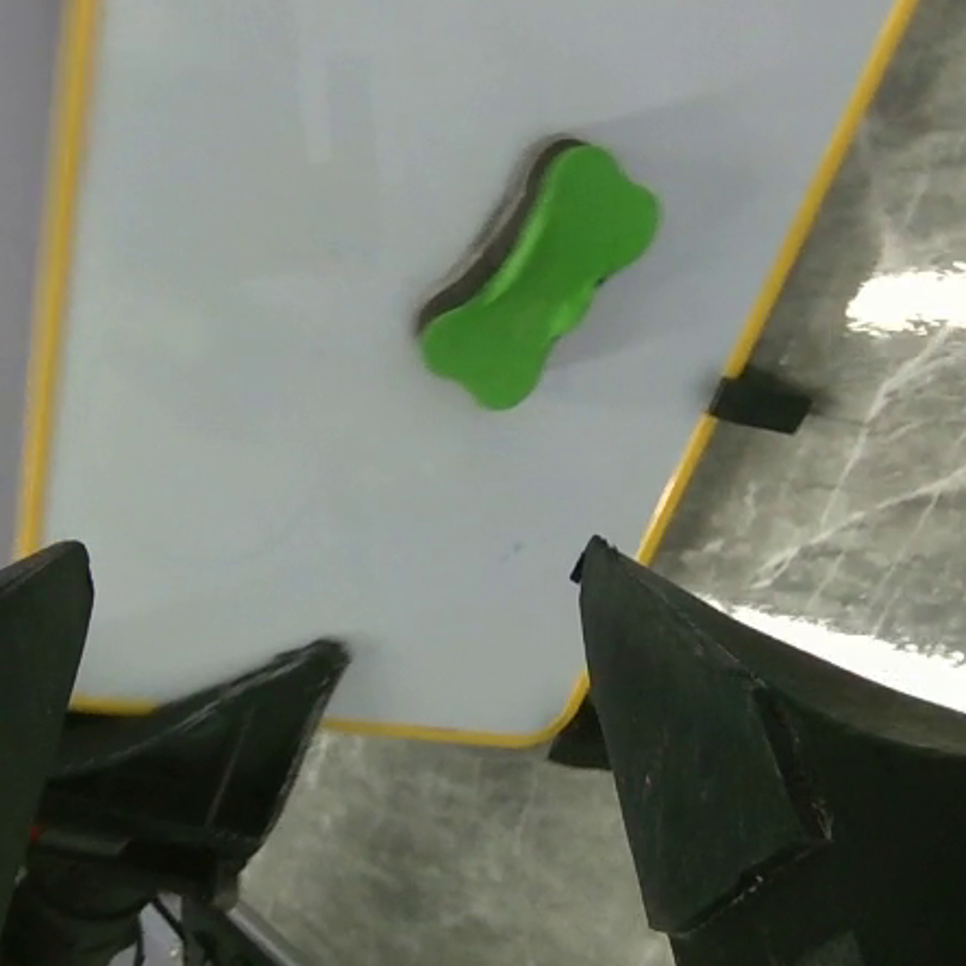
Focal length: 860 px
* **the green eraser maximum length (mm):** 71
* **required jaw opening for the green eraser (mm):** 35
